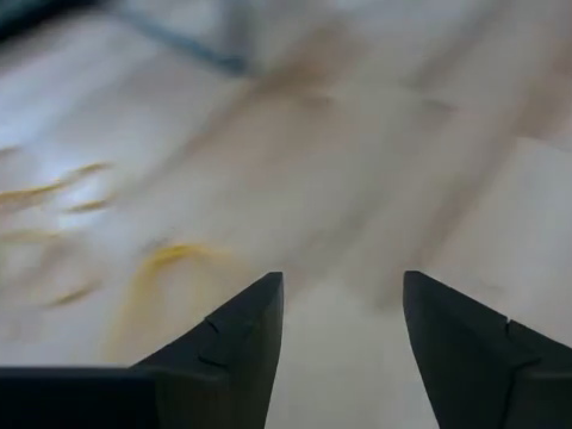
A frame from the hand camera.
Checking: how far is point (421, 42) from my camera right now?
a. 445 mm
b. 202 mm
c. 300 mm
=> c.
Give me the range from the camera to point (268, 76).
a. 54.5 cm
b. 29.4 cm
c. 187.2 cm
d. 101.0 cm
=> b.
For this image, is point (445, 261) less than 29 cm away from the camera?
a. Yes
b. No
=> a.
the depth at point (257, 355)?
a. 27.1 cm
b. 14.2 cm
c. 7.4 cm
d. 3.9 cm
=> c.
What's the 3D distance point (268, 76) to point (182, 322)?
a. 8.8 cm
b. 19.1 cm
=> b.
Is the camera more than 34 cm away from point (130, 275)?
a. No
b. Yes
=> a.
